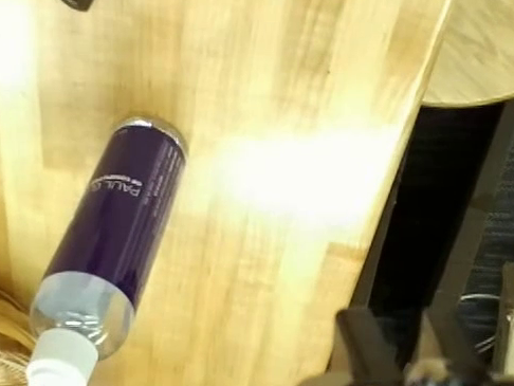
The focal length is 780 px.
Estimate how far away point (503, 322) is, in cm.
152.5
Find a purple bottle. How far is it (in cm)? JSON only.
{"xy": [81, 312], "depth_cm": 34.1}
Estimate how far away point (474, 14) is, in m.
0.709
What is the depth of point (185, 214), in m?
0.505
